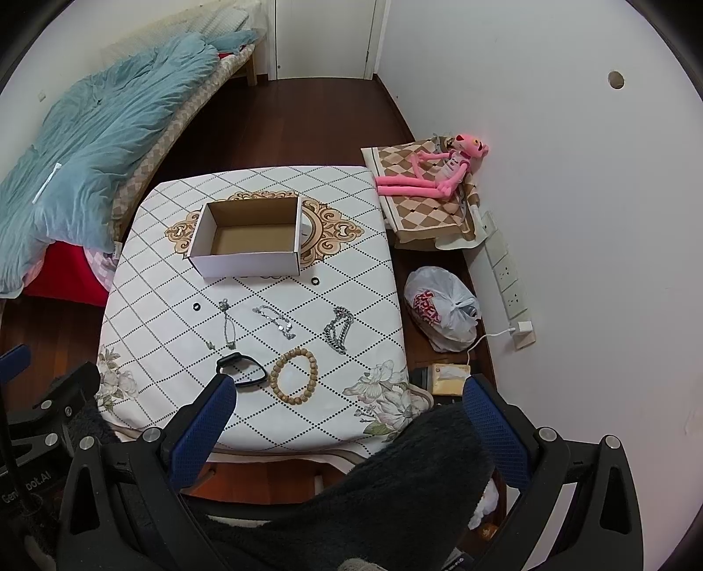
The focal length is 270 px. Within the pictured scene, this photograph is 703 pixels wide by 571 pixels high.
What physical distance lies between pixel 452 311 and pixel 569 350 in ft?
1.186

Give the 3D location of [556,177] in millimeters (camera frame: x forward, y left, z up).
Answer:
(456, -492, 288)

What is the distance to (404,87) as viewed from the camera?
129.4 cm

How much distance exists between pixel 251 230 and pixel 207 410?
17.83 inches

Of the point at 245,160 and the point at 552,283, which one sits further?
the point at 245,160

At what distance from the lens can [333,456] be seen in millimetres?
376

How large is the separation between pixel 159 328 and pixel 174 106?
860 millimetres

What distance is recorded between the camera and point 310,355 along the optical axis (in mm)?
389

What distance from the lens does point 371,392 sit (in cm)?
37.9

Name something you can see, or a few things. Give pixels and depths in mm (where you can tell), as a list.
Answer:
- pink plush toy [446,188]: 752 mm
- black wristband [241,370]: 373 mm
- wall power strip [510,281]: 689 mm
- table [145,316]: 385 mm
- white plastic bag [443,309]: 741 mm
- wooden bead bracelet [295,375]

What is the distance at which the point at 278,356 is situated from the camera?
38.9 centimetres

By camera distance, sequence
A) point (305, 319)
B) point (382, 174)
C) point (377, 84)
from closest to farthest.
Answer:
1. point (305, 319)
2. point (382, 174)
3. point (377, 84)

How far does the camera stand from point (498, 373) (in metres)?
0.751

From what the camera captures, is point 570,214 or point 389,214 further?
point 389,214

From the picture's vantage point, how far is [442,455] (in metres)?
0.271

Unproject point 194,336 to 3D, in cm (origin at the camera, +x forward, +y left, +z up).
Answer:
(38.5, 25.0, -6.1)

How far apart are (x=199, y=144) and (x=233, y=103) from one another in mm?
607

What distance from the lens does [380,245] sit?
1.612ft
